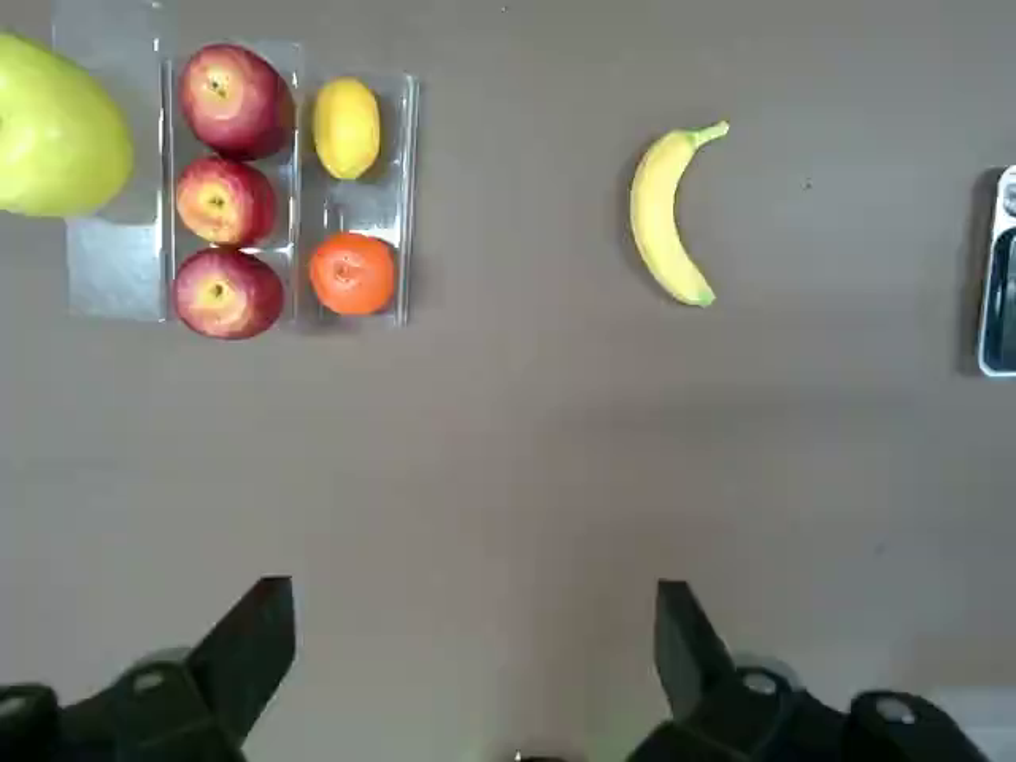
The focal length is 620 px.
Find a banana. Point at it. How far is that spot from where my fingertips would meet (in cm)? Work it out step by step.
Where the fingertips would meet: pixel (478, 589), depth ≈ 15.6 cm
Banana: pixel (665, 213), depth ≈ 57.7 cm
Forward = object depth - fingertip depth = 57.7 - 15.6 = 42.1 cm
Right of the fingertips ≈ 15.4 cm
Down from the fingertips ≈ -21.6 cm
Straight-line distance = sqrt(forward^2 + right^2 + down^2) = sqrt(42.1^2 + 15.4^2 + (-21.6)^2) = 49.8 cm
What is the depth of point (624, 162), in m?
0.597
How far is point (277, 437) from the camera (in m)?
0.653
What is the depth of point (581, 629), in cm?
69.1
